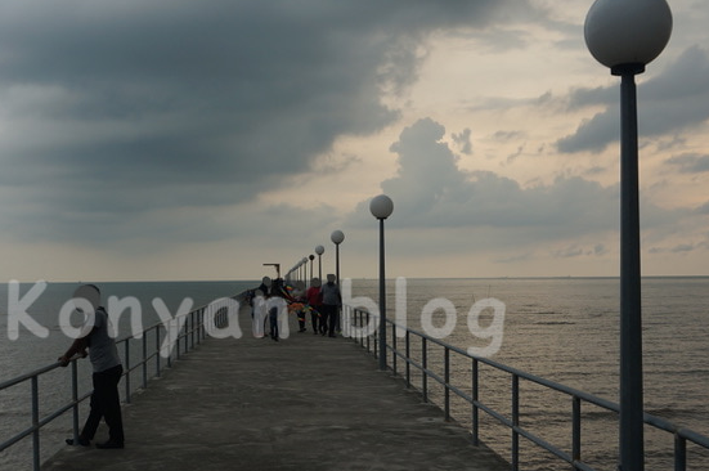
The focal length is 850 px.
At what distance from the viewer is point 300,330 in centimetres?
2759

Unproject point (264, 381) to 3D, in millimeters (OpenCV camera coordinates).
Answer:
(-1570, 2546, 14479)

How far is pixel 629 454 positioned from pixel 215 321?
2617 cm

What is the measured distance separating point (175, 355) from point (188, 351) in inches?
59.4

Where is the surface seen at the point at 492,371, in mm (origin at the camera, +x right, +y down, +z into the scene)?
(6454, 6524, 40838)

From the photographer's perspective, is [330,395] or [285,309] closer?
[330,395]

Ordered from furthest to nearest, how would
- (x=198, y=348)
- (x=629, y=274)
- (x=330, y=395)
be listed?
(x=198, y=348) > (x=330, y=395) > (x=629, y=274)

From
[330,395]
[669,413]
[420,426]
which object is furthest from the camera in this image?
[669,413]

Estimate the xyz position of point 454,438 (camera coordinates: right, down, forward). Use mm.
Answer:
(1096, 2253, 9395)

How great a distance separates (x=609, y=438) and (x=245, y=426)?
15.6 metres

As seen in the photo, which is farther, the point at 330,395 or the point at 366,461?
the point at 330,395

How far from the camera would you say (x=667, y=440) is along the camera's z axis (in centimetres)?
2181

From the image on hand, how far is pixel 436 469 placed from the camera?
7.89 metres

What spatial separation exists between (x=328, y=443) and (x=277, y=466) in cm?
125

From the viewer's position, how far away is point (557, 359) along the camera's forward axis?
47.1m

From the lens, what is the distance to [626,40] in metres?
4.90

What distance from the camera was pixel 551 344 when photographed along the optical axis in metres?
58.6

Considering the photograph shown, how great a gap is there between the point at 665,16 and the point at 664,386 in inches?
1307

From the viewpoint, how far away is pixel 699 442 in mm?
4525

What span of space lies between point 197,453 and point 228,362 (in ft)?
30.6

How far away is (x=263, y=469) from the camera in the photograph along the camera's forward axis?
7.80 metres

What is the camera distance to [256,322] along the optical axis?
2637 centimetres
